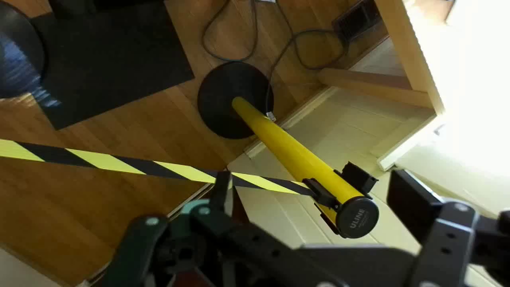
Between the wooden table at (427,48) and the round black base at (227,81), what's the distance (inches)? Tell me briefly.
About 33.9 in, straight-line.
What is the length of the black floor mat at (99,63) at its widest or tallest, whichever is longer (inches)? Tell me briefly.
It's 21.2 in long.
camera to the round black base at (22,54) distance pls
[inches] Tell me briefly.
Depth: 42.4 in.
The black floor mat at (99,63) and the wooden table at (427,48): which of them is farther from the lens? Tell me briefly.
The black floor mat, it's more distant.
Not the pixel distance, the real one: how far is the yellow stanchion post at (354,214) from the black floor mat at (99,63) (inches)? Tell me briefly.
I'd say 45.8 in.
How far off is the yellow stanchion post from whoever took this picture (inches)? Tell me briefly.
Its depth is about 17.4 in.
